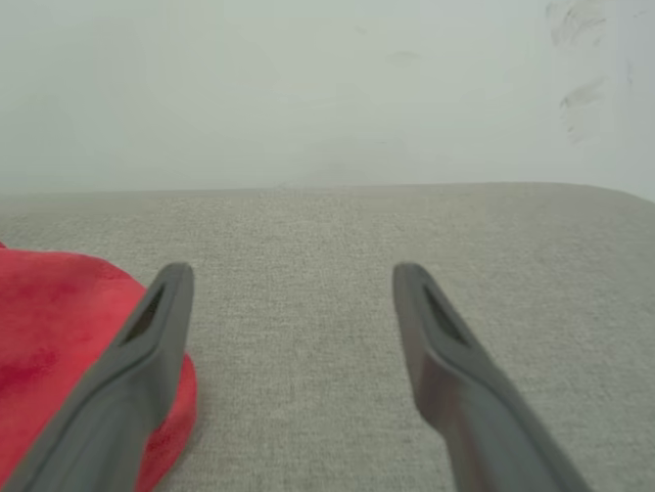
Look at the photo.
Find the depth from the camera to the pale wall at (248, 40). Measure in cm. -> Around 53.2 cm.
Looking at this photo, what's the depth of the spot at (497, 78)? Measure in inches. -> Around 22.7 in.
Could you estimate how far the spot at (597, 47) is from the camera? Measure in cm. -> Around 56.8 cm.
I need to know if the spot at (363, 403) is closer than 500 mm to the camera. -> Yes.
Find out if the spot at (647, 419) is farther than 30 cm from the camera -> No.
